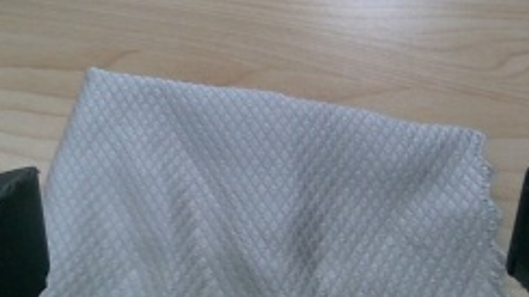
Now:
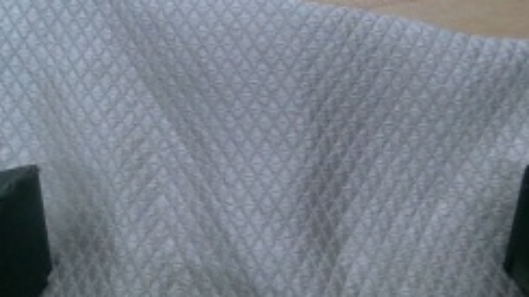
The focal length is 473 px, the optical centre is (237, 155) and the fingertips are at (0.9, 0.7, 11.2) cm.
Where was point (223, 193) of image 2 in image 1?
[239, 227]
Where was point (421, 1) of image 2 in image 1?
[383, 93]
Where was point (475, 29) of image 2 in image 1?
[421, 115]
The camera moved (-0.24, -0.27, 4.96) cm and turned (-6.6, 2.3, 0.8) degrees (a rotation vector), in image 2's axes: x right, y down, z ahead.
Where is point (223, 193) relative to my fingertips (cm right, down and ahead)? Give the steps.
Same point in image 1: (239, 227)
Lens distortion: small
With the camera's turn undone = (239, 227) rotated by (6.6, -2.3, -0.8) degrees = (221, 172)
Parallax in y = 172 - 193 = -21 px
Pixels from centre = 172 - 155 = 17 px
Depth = (focal length · move down - pixels from centre · move ahead) / parallax = (473 · (-0.27) - 17 · 4.96) / (-21) = (-127.71 - 84.32) / (-21) = -212.03 / (-21) = 10.1 cm
Right of the camera = (x - centre x) · depth / focal length = (223 - 237) · 10.1 / 473 = -0.3 cm
Down from the camera = (y - centre y) · depth / focal length = (193 - 155) · 10.1 / 473 = 0.8 cm
From the fingertips = (right, down, depth) - fingertips = (-0.3, 0.8, 10.1) - (0.9, 0.7, 11.2) = (-1.2, 0.1, -1.1) cm
Between the fingers? yes
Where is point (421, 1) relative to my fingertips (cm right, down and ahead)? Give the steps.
Same point in image 1: (383, 93)
Lens distortion: small
With the camera's turn undone = (383, 93) rotated by (6.6, -2.3, -0.8) degrees = (364, 36)
Parallax in x = 364 - 421 = -57 px
Pixels from centre = 364 - 237 = 127 px
Depth = (focal length · move right - pixels from centre · move ahead) / parallax = (473 · (-0.24) - 127 · 4.96) / (-57) = (-113.52 - 629.92) / (-57) = -743.44 / (-57) = 13.0 cm
Right of the camera = (x - centre x) · depth / focal length = (421 - 237) · 13.0 / 473 = 5.1 cm
Down from the camera = (y - centre y) · depth / focal length = (1 - 155) · 13.0 / 473 = -4.2 cm
From the fingertips = (right, down, depth) - fingertips = (5.1, -4.2, 13.0) - (0.9, 0.7, 11.2) = (4.2, -4.9, 1.8) cm
Between the fingers? no
